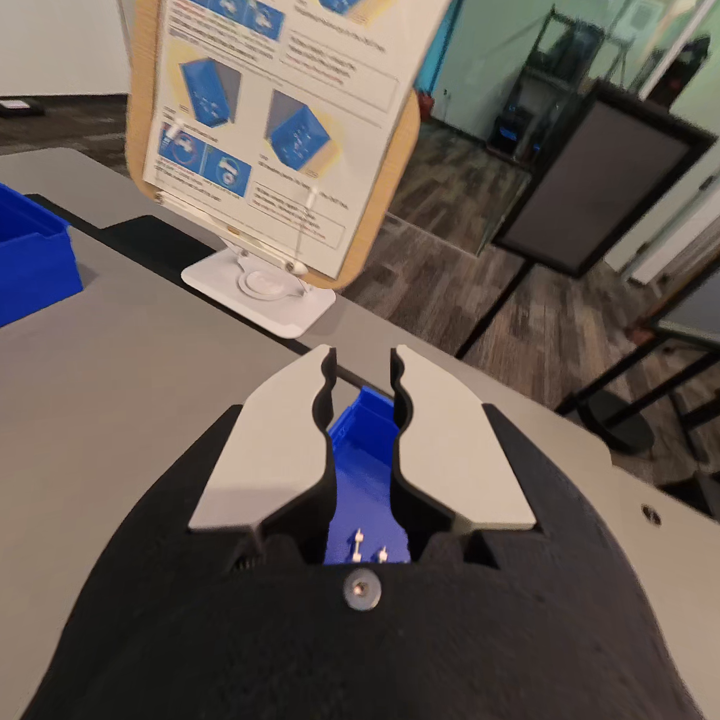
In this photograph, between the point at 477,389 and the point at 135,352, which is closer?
the point at 135,352

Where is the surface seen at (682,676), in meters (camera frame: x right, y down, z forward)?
(0.392, 0.384, 0.367)

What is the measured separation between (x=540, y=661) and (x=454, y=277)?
2467 mm

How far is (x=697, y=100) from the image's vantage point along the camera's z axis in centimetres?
275.9

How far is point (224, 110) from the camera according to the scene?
1.232ft

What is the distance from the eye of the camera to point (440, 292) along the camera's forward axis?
2138 mm

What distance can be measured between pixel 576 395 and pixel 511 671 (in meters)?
0.935

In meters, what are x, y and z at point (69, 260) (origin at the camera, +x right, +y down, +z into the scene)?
(-0.370, -0.126, 0.424)

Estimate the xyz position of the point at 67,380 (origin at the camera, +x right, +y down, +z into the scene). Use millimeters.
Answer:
(-335, 25, 377)

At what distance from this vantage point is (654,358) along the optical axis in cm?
236.3

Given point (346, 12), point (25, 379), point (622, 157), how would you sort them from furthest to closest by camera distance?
point (622, 157), point (25, 379), point (346, 12)

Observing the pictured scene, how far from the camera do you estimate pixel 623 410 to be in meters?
1.606

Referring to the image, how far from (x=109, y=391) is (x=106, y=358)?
5.2 centimetres

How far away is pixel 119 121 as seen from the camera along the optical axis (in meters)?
2.526

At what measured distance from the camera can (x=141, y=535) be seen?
2.44 inches

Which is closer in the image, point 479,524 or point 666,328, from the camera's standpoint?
point 479,524

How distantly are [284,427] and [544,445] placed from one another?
1.819ft

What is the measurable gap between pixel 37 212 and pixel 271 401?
514 millimetres

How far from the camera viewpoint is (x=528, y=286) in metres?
2.580

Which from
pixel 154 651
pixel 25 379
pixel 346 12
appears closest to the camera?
pixel 154 651

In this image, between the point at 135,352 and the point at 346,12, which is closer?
the point at 346,12

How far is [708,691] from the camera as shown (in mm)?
362

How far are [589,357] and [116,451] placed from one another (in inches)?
99.27
